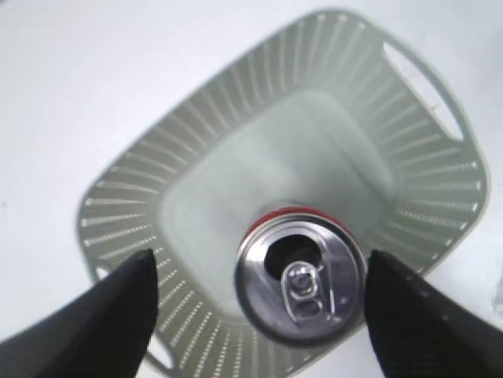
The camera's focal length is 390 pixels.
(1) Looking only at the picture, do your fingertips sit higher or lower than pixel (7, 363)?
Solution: Higher.
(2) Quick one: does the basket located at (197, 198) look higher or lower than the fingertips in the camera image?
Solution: Higher.
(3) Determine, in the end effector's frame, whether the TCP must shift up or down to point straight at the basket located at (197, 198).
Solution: Down.
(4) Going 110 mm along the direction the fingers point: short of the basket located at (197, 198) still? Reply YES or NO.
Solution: YES.
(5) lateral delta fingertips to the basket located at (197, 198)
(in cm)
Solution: Left by 4.5 cm.
